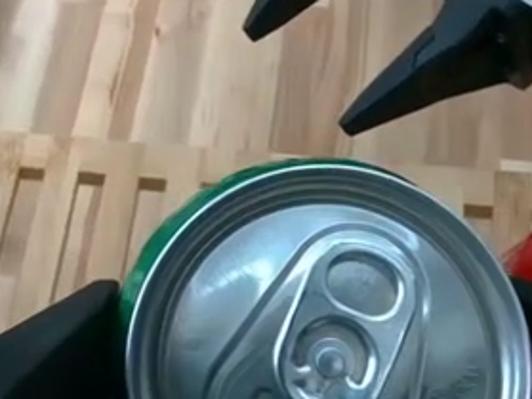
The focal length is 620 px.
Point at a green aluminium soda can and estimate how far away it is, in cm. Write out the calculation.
Location: (325, 396)
Edges: (122, 351), (528, 347)
Apparent span = sqrt((528 - 122)**2 + (351 - 347)**2) = 406 px
True span ~ 5.9 cm
Depth = focal length * true span / apparent span = 620 * 5.9 / 406 = 9.0 cm
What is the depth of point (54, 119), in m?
0.463
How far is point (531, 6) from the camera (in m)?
0.214
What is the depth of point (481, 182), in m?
0.251
